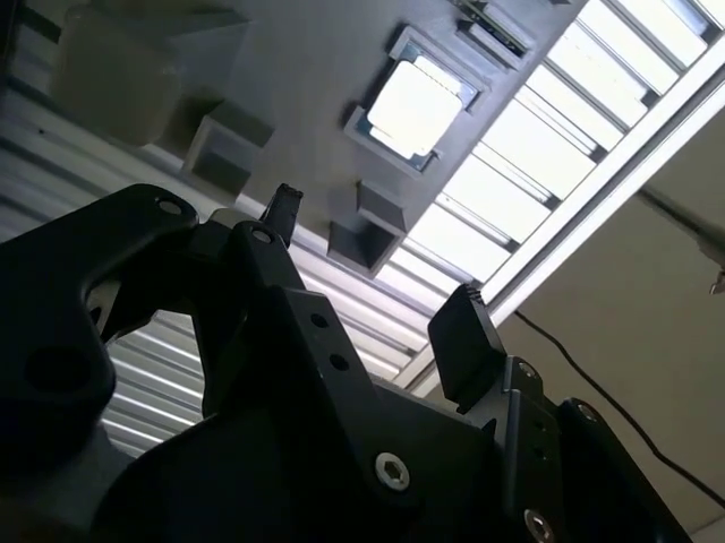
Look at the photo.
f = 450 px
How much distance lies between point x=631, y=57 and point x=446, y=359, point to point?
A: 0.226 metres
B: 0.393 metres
A
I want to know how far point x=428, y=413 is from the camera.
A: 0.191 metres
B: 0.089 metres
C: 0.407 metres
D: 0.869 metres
B
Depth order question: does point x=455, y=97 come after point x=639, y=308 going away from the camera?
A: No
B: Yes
A
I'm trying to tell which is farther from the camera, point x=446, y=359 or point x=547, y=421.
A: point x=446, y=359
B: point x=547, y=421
A
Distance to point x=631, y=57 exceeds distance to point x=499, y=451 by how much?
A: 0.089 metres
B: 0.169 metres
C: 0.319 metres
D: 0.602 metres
B
